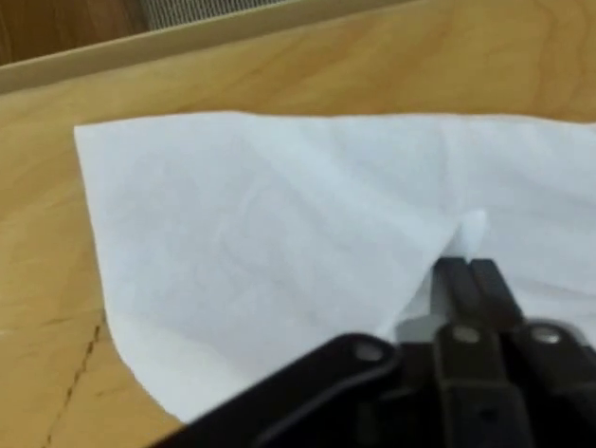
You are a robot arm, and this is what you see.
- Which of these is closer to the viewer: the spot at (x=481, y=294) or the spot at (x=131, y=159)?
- It looks like the spot at (x=481, y=294) is nearer.
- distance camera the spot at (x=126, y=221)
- The depth is 20.2 cm.
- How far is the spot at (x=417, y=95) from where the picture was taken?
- I'd estimate 19.2 cm.
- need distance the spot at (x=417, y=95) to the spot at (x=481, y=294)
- Approximately 7.1 cm.
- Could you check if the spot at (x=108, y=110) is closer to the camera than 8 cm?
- no
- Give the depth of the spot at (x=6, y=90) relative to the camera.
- 20.5 cm.
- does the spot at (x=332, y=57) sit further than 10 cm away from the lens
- yes
